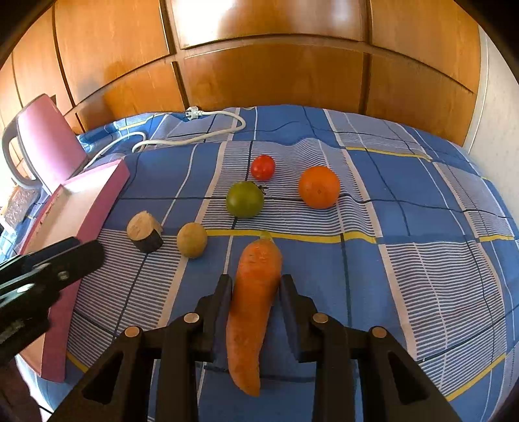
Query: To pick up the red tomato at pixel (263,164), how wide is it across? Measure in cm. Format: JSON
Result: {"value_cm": 2.6}
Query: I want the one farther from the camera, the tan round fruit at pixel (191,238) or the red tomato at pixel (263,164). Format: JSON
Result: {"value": "red tomato"}
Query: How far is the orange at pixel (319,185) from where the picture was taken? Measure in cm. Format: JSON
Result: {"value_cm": 16.1}
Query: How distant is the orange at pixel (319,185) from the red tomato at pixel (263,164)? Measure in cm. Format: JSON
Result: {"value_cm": 6.8}
